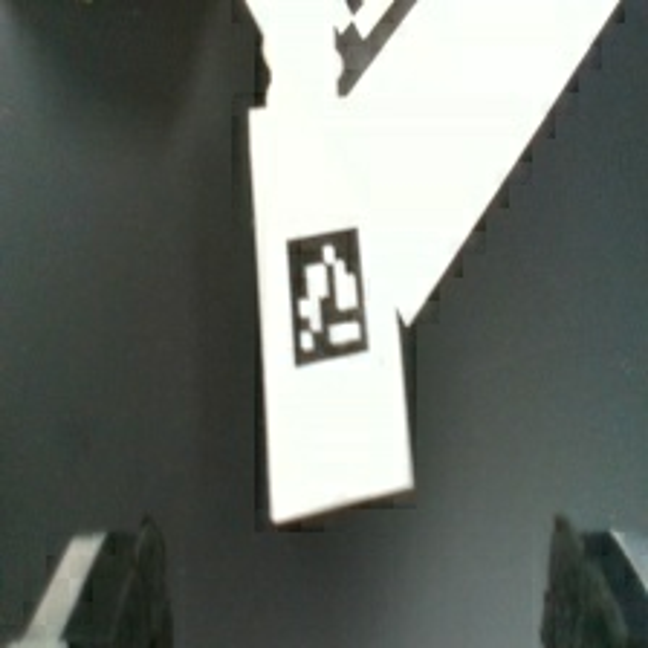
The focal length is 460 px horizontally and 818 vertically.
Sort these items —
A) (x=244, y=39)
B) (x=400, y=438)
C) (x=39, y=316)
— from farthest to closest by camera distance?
(x=244, y=39) > (x=39, y=316) > (x=400, y=438)

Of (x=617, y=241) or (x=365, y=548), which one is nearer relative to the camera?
(x=365, y=548)

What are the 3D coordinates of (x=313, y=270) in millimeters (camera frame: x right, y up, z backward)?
(-4, 7, -123)

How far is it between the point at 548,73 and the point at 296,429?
0.437 feet

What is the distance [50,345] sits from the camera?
142 mm

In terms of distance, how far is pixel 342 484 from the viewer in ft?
0.382

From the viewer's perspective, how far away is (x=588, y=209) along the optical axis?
17.5cm

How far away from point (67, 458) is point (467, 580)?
0.127m

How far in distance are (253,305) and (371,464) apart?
0.055 metres

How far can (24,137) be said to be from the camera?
0.149 metres

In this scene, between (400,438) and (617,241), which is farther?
(617,241)

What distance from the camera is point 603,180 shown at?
177 millimetres

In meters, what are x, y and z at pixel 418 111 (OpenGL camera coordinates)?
(0.033, 0.043, -0.170)

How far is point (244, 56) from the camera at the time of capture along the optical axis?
0.164 metres

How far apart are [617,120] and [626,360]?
55 millimetres

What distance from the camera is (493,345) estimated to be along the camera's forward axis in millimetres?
162

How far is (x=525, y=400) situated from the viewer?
16.1cm

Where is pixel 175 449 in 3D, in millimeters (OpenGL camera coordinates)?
(-48, -23, -143)

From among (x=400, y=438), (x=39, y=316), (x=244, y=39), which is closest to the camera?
(x=400, y=438)

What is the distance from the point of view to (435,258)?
163mm

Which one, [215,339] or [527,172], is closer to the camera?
[215,339]

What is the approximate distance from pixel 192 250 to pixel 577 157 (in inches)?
5.71

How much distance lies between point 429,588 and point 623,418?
81mm
